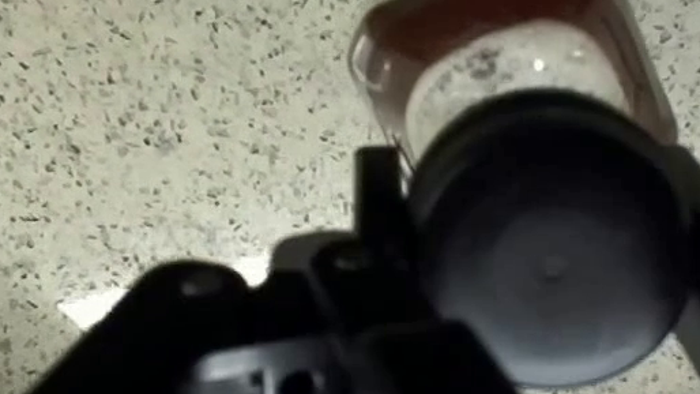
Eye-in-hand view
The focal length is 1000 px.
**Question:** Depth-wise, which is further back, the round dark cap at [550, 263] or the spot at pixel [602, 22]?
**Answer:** spot at pixel [602, 22]

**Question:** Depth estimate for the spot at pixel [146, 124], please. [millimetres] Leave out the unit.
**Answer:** 368

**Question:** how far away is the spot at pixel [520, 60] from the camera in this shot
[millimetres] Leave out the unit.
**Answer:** 188

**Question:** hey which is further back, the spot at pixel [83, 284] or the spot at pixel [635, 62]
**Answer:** spot at pixel [83, 284]

